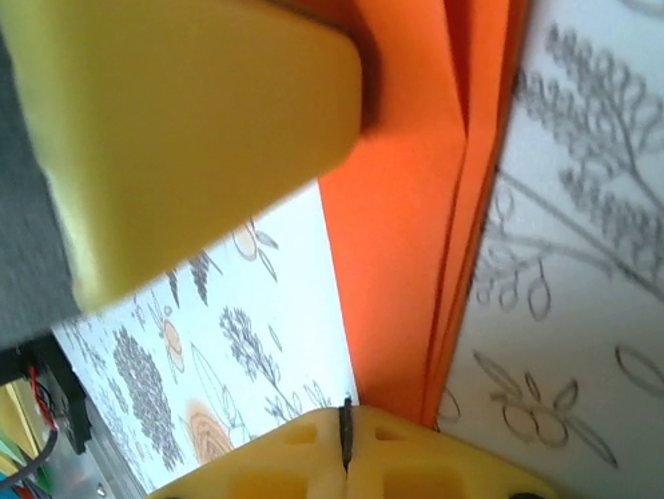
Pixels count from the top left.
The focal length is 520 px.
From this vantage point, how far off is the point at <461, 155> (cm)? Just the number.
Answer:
5.9
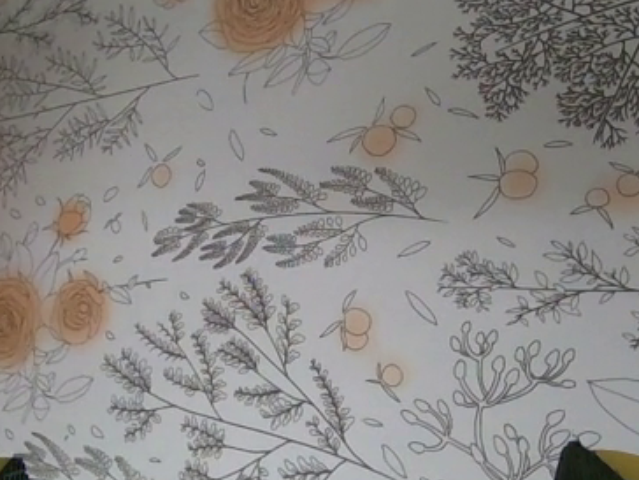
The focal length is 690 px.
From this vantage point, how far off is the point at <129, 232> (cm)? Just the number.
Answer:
26.9
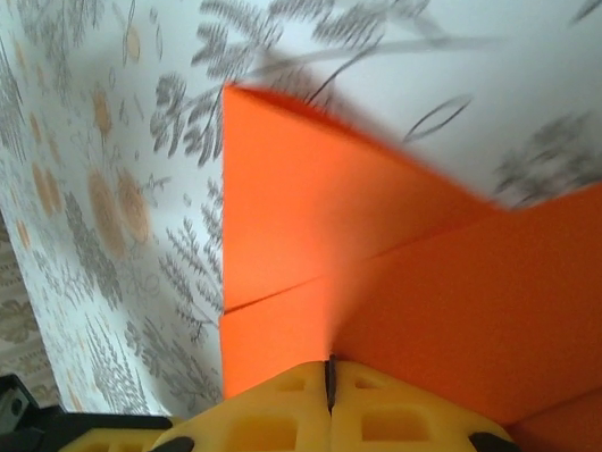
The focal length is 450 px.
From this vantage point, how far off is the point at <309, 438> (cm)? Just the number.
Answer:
6.3
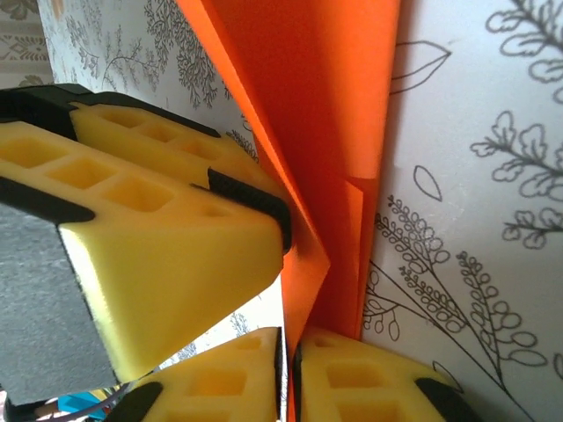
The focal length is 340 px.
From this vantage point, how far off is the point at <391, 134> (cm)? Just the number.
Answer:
6.2
